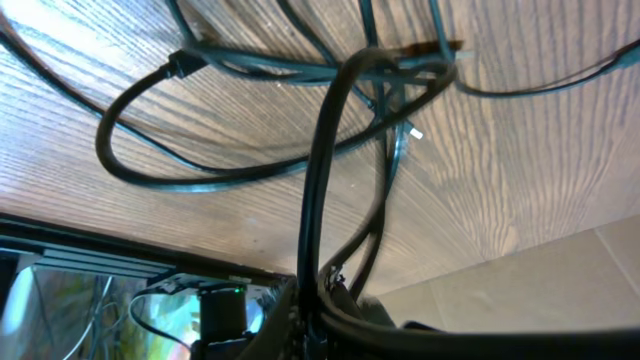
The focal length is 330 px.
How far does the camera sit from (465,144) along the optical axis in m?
0.306

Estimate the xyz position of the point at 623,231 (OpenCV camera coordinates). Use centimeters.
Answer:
(64.1, 10.7, 68.2)

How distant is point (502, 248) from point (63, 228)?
0.754 meters

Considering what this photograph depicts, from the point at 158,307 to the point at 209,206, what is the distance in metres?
1.291

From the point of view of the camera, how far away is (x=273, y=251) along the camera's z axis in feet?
1.481

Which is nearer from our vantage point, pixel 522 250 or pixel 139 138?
pixel 139 138

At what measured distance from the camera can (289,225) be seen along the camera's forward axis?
15.32 inches

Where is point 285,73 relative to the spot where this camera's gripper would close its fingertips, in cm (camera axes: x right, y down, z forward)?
(-2.1, -9.9, 10.3)

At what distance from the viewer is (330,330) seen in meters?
0.066

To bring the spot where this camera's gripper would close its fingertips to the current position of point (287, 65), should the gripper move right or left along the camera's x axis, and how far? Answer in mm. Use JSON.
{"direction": "left", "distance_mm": 19}

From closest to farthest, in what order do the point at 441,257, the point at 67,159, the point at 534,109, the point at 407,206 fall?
the point at 67,159 < the point at 534,109 < the point at 407,206 < the point at 441,257

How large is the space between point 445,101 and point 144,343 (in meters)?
1.553

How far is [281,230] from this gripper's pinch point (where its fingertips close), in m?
0.306

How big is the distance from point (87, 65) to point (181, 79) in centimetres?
4.6

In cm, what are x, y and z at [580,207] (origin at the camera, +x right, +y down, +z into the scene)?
(44.6, 4.6, 55.3)

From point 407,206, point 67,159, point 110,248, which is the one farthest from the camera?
point 407,206

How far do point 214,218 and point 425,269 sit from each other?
544 mm

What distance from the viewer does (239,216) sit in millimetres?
345

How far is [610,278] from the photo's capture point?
2.190 feet

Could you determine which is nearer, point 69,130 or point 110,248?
point 69,130

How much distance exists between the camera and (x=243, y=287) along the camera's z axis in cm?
46.1

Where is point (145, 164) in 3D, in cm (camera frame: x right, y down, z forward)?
(-13.3, -1.2, 24.5)

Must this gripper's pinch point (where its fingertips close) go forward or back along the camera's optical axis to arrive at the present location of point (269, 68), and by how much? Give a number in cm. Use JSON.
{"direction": "forward", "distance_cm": 9.7}

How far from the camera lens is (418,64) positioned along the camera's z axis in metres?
0.207

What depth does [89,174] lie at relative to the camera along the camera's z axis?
24.3 cm

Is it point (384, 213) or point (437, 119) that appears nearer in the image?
point (437, 119)

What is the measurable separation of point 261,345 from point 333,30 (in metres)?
0.166
